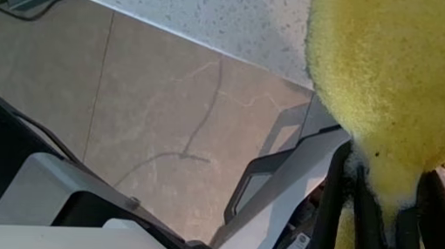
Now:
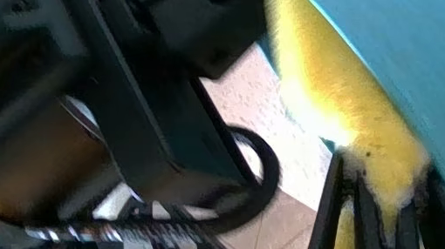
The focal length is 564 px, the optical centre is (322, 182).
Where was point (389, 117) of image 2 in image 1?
moved
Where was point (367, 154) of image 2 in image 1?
moved
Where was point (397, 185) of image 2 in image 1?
moved
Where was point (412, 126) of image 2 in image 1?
moved
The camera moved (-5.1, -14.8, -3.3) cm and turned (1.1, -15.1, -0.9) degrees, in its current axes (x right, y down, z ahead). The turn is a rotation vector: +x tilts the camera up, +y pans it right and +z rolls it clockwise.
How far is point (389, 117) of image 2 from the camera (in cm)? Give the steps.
In image 1: it moved, so can't triangulate
Depth by eye ≈ 10.4 cm
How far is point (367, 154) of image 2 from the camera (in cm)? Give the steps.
In image 1: it moved, so can't triangulate
Depth by eye ≈ 10.6 cm
